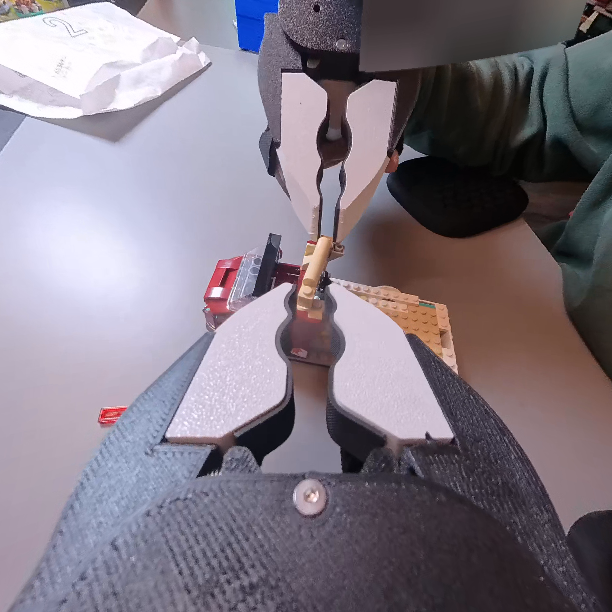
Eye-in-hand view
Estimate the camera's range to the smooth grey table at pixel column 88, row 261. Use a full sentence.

The camera sees the smooth grey table at pixel column 88, row 261 at a depth of 0.214 m.

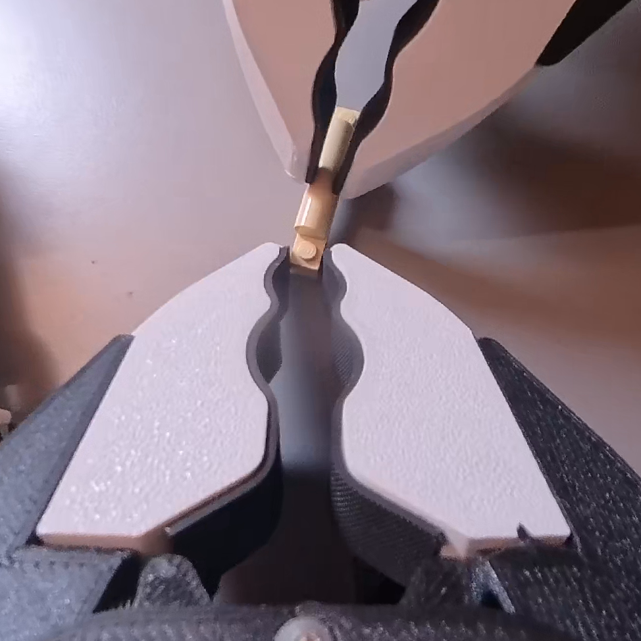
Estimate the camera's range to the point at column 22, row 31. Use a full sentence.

The camera sees the point at column 22, row 31 at a depth of 0.163 m.

